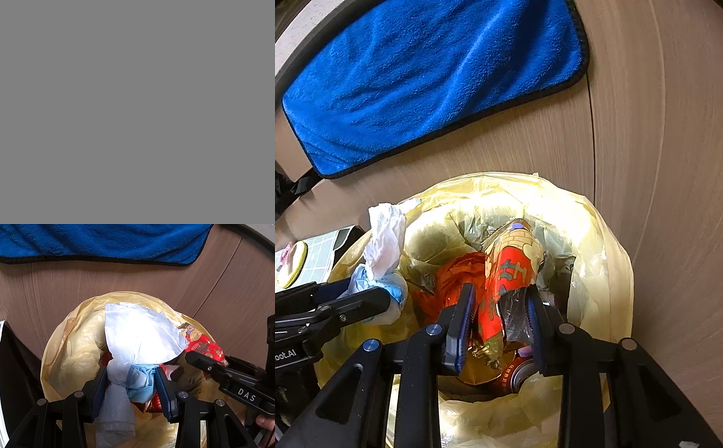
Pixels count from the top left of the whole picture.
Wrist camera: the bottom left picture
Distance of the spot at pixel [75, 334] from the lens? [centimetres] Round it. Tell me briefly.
The distance from the camera to the spot at pixel [75, 334] is 15 centimetres.
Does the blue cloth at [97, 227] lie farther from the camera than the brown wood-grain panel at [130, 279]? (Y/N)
N.
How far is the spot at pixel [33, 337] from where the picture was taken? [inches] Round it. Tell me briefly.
The spot at pixel [33, 337] has a depth from the camera of 7 inches.
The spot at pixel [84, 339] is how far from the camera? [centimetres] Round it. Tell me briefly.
Seen from the camera, the spot at pixel [84, 339] lies at a depth of 15 centimetres.
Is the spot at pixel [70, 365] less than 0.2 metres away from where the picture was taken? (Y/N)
Y.
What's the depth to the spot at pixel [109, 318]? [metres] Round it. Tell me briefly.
The estimated depth of the spot at pixel [109, 318] from the camera is 0.12 metres.
